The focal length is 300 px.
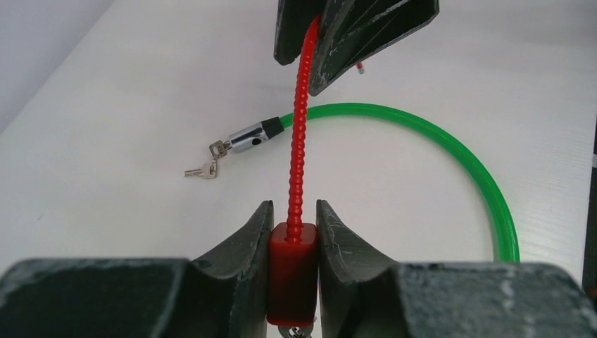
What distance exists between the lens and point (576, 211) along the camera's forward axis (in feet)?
0.791

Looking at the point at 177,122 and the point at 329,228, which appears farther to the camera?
the point at 177,122

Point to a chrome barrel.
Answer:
[248,136]

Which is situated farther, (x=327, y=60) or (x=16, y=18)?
(x=16, y=18)

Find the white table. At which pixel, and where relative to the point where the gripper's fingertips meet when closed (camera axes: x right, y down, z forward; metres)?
[105, 211], offset (-0.219, 0.030, 0.193)

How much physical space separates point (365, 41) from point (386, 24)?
0.046ft

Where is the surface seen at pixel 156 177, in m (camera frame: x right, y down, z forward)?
(-0.166, 0.009, 0.347)

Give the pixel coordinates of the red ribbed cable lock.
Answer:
(299,134)

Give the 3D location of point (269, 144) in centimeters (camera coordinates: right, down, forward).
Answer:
(-3.4, -2.7, 33.2)

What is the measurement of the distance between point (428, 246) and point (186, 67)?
0.373 metres

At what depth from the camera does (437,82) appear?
0.319 metres

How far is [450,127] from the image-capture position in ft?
0.965

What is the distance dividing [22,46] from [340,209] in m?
0.528

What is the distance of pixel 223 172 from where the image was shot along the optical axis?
330 millimetres

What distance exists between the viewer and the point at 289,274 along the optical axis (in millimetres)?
106

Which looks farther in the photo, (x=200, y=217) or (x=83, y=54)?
(x=83, y=54)

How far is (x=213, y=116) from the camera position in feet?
1.206

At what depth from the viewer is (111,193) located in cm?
35.1

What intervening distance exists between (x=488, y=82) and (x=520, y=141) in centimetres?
7.1

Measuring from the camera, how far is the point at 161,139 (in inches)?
14.59
